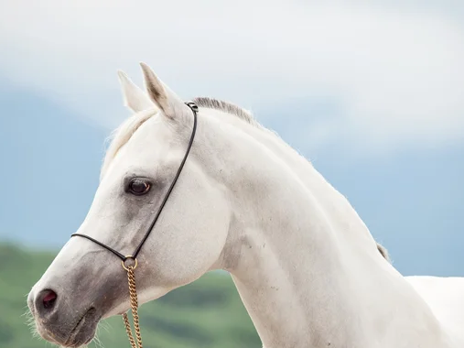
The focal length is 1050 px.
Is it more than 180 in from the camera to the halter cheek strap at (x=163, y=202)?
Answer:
no
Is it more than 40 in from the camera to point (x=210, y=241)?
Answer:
yes
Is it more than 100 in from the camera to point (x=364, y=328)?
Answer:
no
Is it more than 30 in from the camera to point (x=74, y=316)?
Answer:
yes
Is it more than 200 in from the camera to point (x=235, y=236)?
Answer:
no
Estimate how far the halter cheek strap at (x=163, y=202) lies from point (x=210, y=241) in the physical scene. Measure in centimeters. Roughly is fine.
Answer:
approx 12 cm
